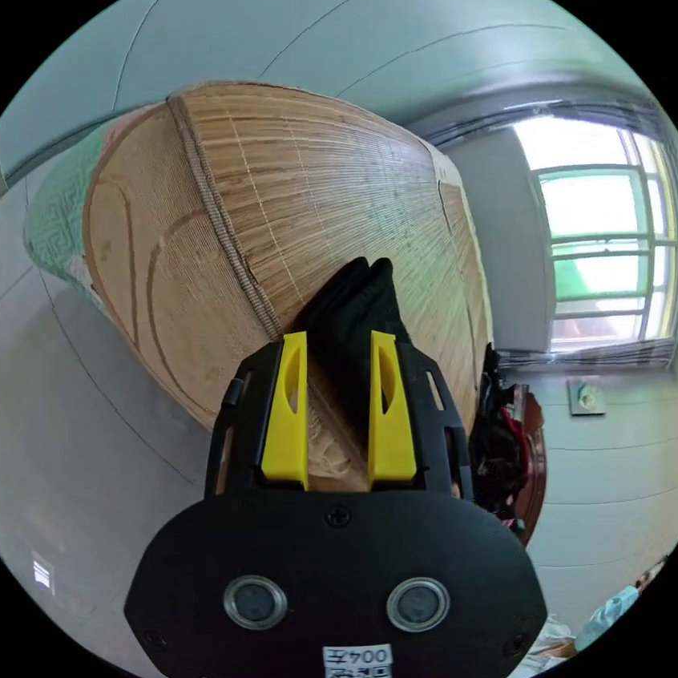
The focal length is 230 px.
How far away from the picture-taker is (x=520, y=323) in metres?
2.421

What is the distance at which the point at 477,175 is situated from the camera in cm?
181.5

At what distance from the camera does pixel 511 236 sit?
77.94 inches

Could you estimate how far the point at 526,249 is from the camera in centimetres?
194.5

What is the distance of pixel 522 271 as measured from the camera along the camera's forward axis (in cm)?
210.1
